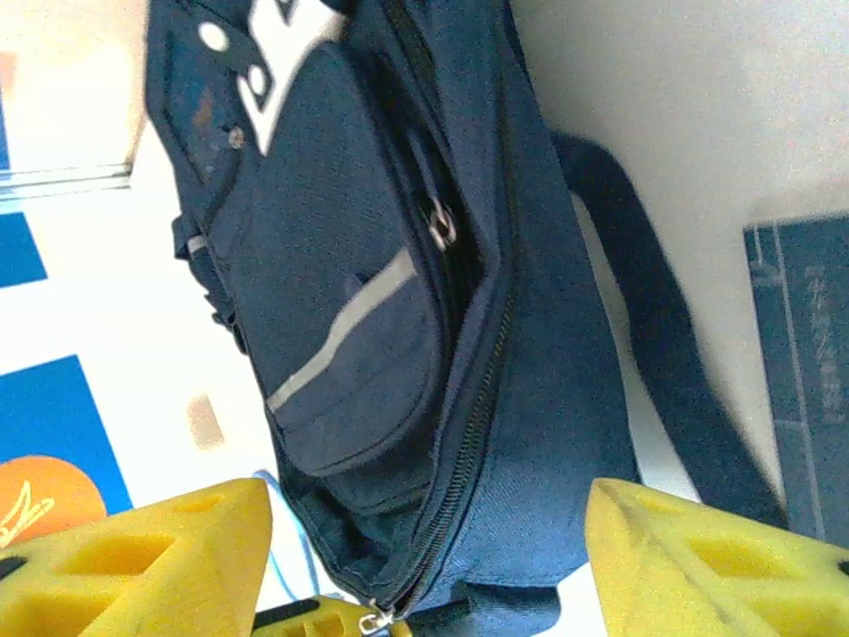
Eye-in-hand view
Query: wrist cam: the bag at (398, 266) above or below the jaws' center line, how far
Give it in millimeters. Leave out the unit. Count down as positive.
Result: -5
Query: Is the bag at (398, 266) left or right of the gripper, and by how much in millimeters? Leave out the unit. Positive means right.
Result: -11
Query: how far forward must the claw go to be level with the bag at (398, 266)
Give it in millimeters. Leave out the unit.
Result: 108
